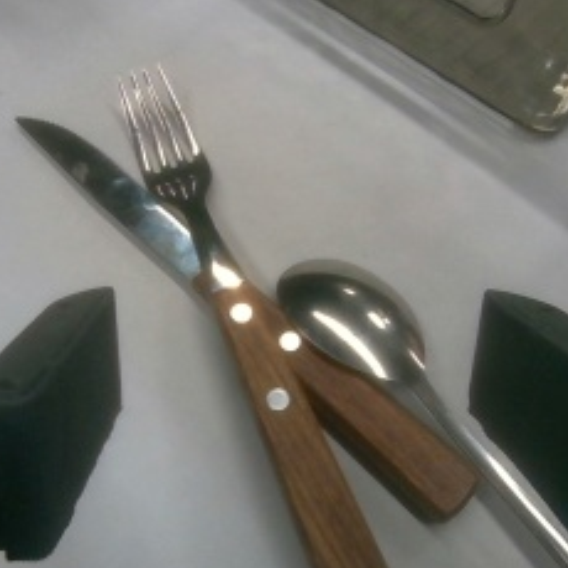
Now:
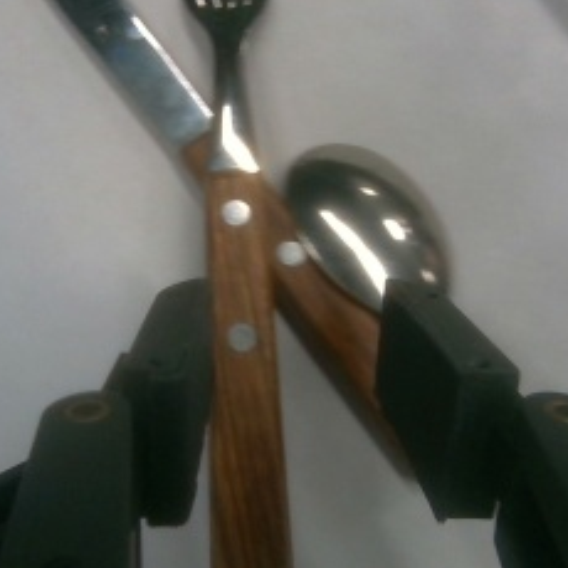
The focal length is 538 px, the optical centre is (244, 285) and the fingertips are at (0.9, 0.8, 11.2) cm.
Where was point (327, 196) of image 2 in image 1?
[314, 300]
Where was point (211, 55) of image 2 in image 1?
[185, 221]
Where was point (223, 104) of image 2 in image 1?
[206, 246]
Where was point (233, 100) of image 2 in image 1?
[212, 242]
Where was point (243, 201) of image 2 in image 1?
[244, 303]
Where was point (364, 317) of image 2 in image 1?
[363, 385]
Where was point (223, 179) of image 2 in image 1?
[224, 292]
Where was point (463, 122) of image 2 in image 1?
[408, 231]
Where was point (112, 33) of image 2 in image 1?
[133, 208]
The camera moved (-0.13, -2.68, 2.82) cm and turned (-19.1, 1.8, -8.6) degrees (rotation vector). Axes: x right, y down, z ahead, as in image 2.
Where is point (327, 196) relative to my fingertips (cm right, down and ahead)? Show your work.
Same point in image 1: (314, 300)
Lens distortion: small
With the camera's turn undone = (314, 300) rotated by (19.1, -1.8, 8.6) degrees = (310, 126)
Shift in y = 126 - 196 = -70 px
Pixels from centre = 126 - 285 = -159 px
Depth = (focal length * move down - pixels from centre * move ahead) / shift = (538 * (-2.68) - (-159) * 2.82) / (-70) = (-1441.84 - (-448.38)) / (-70) = -993.46 / (-70) = 14.2 cm
Right of the camera = (x - centre x) * depth / focal length = (327 - 244) * 14.2 / 538 = 2.2 cm
Down from the camera = (y - centre y) * depth / focal length = (196 - 285) * 14.2 / 538 = -2.3 cm
Offset = (right, down, depth) - fingertips = (2.2, -2.3, 14.2) - (0.9, 0.8, 11.2) = (1.3, -3.1, 3.0) cm
Between the fingers? no
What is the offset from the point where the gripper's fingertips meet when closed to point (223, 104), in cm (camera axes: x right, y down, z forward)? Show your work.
Same point in image 1: (206, 246)
Lens distortion: small
With the camera's turn undone = (206, 246) rotated by (19.1, -1.8, 8.6) degrees = (206, 47)
Shift in y = 47 - 104 = -57 px
Pixels from centre = 47 - 285 = -238 px
Depth = (focal length * move down - pixels from centre * move ahead) / shift = (538 * (-2.68) - (-238) * 2.82) / (-57) = (-1441.84 - (-671.16)) / (-57) = -770.68 / (-57) = 13.5 cm
Right of the camera = (x - centre x) * depth / focal length = (223 - 244) * 13.5 / 538 = -0.5 cm
Down from the camera = (y - centre y) * depth / focal length = (104 - 285) * 13.5 / 538 = -4.5 cm
Offset = (right, down, depth) - fingertips = (-0.5, -4.5, 13.5) - (0.9, 0.8, 11.2) = (-1.4, -5.3, 2.3) cm
Between the fingers? no
